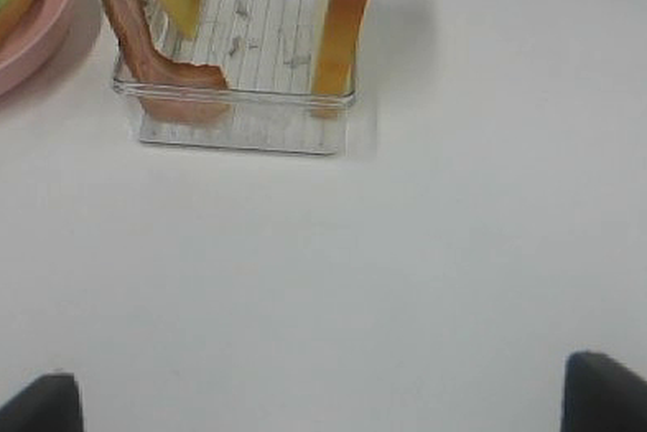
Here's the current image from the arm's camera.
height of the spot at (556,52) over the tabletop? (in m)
Its height is 0.000 m.
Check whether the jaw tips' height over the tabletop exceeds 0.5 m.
No
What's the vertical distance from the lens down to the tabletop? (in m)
It's 0.348 m up.
